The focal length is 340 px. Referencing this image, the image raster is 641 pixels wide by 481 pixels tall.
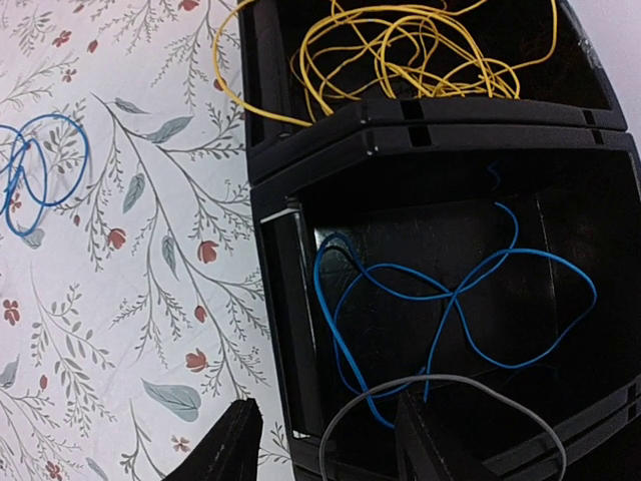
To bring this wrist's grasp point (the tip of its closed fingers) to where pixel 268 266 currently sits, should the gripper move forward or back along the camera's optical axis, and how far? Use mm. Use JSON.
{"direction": "forward", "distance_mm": 38}

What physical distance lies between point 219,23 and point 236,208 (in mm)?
128

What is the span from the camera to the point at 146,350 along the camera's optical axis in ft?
0.51

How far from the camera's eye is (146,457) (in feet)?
0.47

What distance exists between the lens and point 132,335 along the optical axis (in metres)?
0.15

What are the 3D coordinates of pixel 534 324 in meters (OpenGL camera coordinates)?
(0.124, -0.050, -0.169)

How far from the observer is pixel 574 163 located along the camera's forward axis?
0.12 meters

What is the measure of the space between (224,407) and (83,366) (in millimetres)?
84

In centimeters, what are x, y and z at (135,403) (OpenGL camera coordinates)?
(-9.9, -8.8, -14.9)

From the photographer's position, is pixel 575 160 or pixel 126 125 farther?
pixel 126 125

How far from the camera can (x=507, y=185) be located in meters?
0.15

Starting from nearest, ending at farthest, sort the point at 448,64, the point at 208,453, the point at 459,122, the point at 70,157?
the point at 208,453 < the point at 459,122 < the point at 70,157 < the point at 448,64

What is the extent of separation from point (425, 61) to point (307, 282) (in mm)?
157

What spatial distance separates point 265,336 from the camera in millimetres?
161

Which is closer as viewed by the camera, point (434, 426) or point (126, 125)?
point (434, 426)

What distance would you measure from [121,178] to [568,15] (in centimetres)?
25.9

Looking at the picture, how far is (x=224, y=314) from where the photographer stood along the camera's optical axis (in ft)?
0.53

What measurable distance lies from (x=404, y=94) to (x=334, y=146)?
0.10 metres

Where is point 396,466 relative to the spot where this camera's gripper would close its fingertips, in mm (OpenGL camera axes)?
(23, -24, -1)

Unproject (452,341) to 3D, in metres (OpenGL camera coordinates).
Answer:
(0.068, -0.054, -0.164)

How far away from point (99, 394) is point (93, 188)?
0.12m

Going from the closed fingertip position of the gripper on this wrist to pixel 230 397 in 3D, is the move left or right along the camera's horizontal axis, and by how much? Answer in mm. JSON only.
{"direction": "left", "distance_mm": 47}

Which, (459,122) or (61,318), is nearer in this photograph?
(459,122)

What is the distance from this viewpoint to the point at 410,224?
17.1 cm

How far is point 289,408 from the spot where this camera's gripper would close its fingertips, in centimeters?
3.8

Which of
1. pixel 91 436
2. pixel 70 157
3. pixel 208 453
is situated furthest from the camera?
pixel 70 157

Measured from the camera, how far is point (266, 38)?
13.7cm
